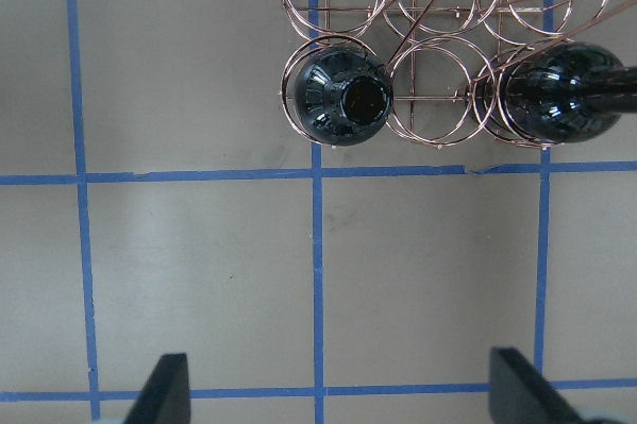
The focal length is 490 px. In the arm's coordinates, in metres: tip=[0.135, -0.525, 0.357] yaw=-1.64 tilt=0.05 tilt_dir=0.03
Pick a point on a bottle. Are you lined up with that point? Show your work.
Bottle: pixel (342, 83)
Where the gripper would land: (313, 220)
Gap right in the picture ≈ 0.012 m
Gap up in the picture ≈ 0.104 m
Picture right, in the arm's axes = (cos(yaw), sin(yaw)) = (cos(-1.64), sin(-1.64)) = (-0.069, -0.998)
Picture up, in the arm's axes = (-sin(yaw), cos(yaw)) = (0.998, -0.069)
Move = gap right × picture right + gap up × picture up = 0.012 × (-0.069, -0.998) + 0.104 × (0.998, -0.069) = (0.103, -0.019) m
New position = tip + move = (0.135, -0.525) + (0.103, -0.019) = (0.238, -0.544) m
Distance to move = √(0.103² + (-0.019)²) = 0.105 m
Lined up (within 0.02 m)? 0.105 ≥ 0.02, so no
